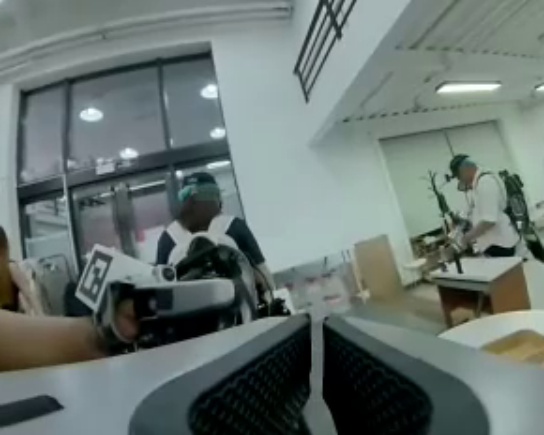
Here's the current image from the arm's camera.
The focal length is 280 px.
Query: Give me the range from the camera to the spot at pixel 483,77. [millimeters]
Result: about 3216 millimeters
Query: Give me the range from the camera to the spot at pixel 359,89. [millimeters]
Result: about 2701 millimeters
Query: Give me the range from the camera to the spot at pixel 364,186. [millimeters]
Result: about 4350 millimeters
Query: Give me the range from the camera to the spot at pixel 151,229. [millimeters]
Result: about 4147 millimeters
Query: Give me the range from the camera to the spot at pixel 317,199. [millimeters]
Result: about 4215 millimeters
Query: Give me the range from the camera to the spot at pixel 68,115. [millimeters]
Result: about 4149 millimeters
